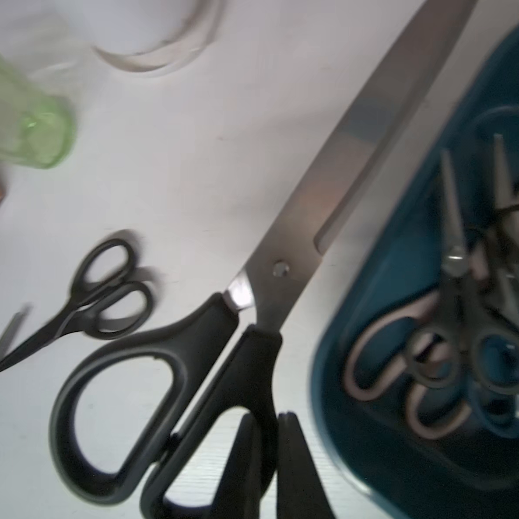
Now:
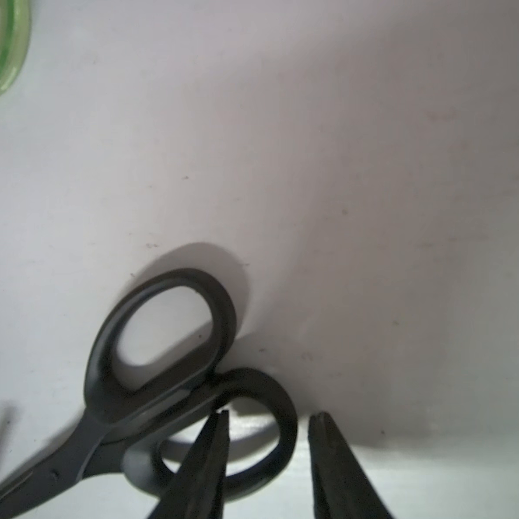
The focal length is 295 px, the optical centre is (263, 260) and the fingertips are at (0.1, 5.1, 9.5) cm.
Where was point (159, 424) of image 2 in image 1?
[98, 301]
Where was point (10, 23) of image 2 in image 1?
[67, 141]
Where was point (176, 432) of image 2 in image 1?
[105, 308]
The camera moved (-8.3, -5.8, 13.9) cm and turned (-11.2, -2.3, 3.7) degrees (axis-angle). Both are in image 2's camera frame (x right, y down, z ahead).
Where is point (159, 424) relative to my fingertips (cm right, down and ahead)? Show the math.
Same point in image 1: (98, 301)
Lens distortion: small
With the camera's turn undone = (98, 301) rotated by (11.2, 2.3, -3.7) degrees = (116, 253)
Parallax in y = 253 - 424 = -171 px
Pixels from centre = 253 - 260 = -7 px
Depth = (focal length * move down - pixels from centre * move ahead) / parallax = (295 * (-5.8) - (-7) * 13.9) / (-171) = (-1711 - (-97.3)) / (-171) = -1613.7 / (-171) = 9.4 cm
Right of the camera ~ -3.3 cm
Down from the camera ~ 4.9 cm
From the fingertips = (right, down, depth) - fingertips = (-3.3, 4.9, 9.4) - (0.1, 5.1, 9.5) = (-3.4, -0.2, -0.1) cm
Would the fingertips close on that exact spot? maybe
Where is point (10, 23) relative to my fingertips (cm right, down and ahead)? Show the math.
Same point in image 1: (67, 141)
Lens distortion: small, but non-square pixels can throw off triangulation
Estimated depth ~ 8.7 cm
Right of the camera ~ -7.5 cm
Down from the camera ~ -6.5 cm
From the fingertips = (right, down, depth) - fingertips = (-7.5, -6.5, 8.7) - (0.1, 5.1, 9.5) = (-7.6, -11.6, -0.8) cm
Would the fingertips close on that exact spot? no
